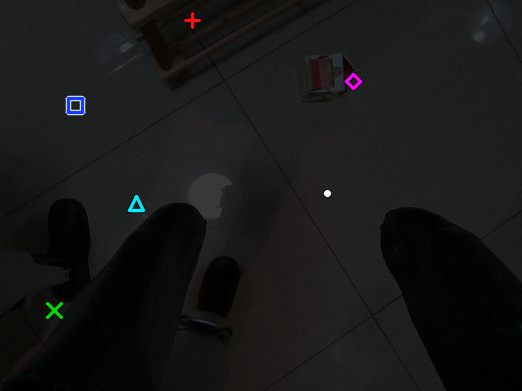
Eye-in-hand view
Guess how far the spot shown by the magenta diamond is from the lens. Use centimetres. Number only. 68.3
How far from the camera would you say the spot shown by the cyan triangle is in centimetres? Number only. 64.6
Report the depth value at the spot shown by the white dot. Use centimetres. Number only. 68.2
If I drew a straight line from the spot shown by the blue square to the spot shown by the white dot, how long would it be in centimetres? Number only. 53.1
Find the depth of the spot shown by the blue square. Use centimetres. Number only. 63.3
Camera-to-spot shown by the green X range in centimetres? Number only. 65.5
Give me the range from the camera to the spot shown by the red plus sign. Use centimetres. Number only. 65.6
